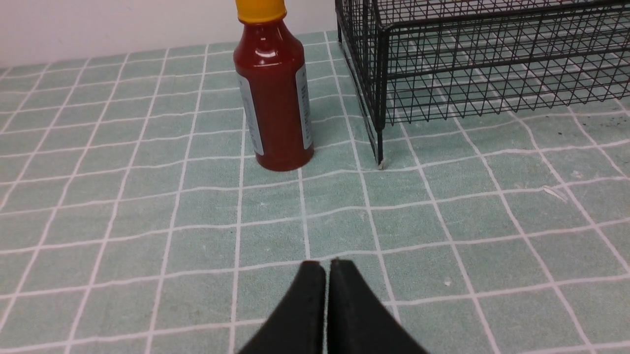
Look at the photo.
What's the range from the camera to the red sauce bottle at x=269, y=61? 30.3 cm.
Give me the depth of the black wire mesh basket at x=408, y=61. 48.0 cm.
